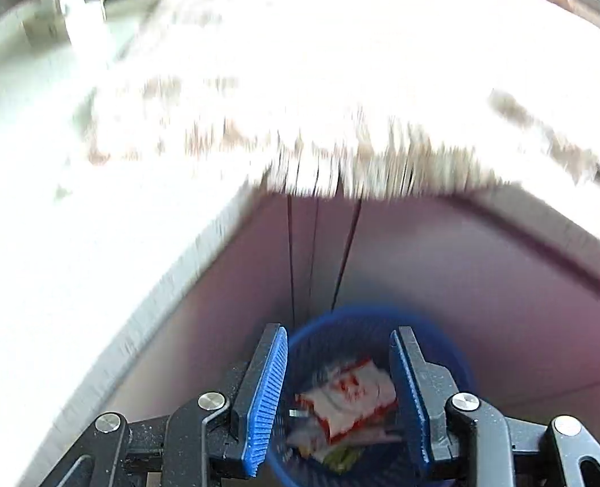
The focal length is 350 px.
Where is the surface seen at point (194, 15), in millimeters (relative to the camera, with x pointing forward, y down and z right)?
(273, -217, -107)

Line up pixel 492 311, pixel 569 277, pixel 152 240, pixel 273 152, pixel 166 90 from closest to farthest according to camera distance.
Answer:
1. pixel 152 240
2. pixel 273 152
3. pixel 166 90
4. pixel 569 277
5. pixel 492 311

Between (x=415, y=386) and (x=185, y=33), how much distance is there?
30.5 centimetres

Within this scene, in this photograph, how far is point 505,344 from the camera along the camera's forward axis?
14.46 inches

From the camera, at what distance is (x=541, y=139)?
19.2 cm

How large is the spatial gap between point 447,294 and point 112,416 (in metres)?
0.36

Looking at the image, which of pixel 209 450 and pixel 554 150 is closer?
pixel 209 450

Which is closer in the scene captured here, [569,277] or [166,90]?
[166,90]

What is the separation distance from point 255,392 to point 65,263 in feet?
0.44

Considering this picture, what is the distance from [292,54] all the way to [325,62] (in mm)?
26

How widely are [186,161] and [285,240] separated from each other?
18.2 cm

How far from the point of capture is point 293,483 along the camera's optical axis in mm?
298

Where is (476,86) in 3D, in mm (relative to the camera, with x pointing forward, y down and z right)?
(211, -115, 125)

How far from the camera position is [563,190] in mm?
180

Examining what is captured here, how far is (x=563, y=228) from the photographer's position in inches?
7.05

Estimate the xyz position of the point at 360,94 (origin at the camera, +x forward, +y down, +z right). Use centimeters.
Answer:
(20.7, -9.5, 3.7)

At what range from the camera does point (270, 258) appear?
0.34 metres

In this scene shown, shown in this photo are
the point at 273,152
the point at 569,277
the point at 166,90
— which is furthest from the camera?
the point at 569,277

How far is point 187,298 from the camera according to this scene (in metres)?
0.23

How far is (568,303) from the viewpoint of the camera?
0.826 ft

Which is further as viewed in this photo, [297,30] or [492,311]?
[492,311]

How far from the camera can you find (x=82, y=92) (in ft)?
0.75

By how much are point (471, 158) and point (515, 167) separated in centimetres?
3.1
